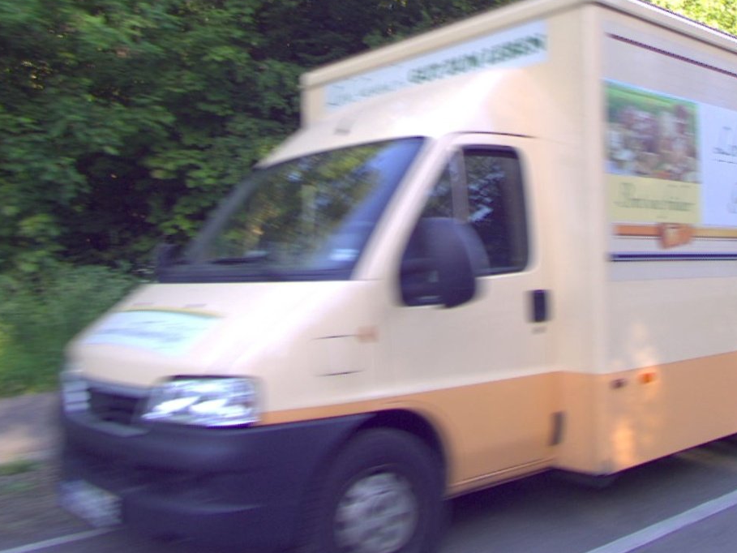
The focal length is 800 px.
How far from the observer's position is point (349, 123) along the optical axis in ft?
14.8

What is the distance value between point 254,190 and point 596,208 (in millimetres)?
2056

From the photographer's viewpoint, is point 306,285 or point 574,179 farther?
point 574,179

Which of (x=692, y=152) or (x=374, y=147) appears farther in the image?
(x=692, y=152)

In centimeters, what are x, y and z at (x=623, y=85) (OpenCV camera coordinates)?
(133, -96, 412)

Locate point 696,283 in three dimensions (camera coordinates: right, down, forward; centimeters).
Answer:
(186, 3, 453)

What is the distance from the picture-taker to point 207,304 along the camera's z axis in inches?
139

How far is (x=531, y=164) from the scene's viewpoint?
4175 millimetres

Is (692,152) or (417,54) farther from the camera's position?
(417,54)

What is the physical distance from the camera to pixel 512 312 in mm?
3914

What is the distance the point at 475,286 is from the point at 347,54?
7.82ft

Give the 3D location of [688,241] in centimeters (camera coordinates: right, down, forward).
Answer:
(181, -19, 450)

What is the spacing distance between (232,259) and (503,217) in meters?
1.54

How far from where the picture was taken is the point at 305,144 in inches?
185

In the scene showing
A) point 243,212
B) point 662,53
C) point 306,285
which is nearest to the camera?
point 306,285

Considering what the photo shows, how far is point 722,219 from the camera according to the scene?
4743 millimetres

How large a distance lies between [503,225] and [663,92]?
3.70ft

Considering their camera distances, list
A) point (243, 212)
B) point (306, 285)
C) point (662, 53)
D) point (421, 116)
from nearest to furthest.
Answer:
point (306, 285)
point (421, 116)
point (662, 53)
point (243, 212)

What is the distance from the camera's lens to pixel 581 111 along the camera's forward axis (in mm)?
4046

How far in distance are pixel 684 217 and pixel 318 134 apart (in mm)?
2150

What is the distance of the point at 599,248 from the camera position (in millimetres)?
4002

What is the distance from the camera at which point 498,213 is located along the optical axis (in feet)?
15.1

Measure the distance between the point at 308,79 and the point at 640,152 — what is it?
2.56 meters
